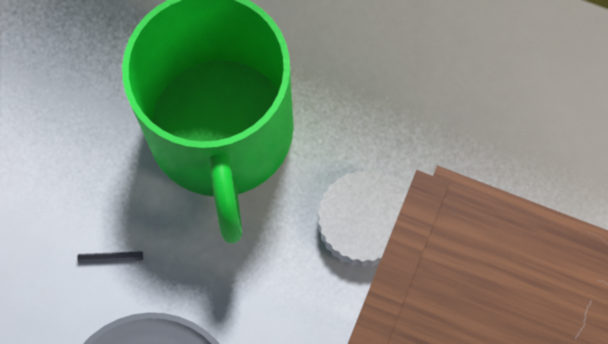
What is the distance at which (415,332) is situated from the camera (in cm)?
33.1

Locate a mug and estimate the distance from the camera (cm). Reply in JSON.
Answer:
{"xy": [212, 97], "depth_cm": 67.0}

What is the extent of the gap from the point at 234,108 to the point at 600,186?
20.3cm

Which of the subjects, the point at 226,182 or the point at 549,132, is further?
the point at 549,132

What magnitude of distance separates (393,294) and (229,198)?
25.4cm

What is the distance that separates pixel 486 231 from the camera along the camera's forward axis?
0.338 m

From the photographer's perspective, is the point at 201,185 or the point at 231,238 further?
the point at 201,185

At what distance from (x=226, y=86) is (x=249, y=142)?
9.6 cm

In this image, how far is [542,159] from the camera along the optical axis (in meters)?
0.662

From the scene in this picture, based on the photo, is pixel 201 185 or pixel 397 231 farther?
pixel 201 185

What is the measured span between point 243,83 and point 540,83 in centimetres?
16.4

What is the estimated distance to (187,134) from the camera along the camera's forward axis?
664mm

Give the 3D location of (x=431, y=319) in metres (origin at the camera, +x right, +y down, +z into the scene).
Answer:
(0.035, 0.040, 0.332)

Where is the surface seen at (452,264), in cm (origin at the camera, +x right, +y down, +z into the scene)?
(4.1, 2.6, 33.6)

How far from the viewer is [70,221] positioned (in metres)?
0.656

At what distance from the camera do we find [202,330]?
0.608m

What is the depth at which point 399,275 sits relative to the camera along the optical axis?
0.335 m

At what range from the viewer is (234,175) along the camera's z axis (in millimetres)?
624
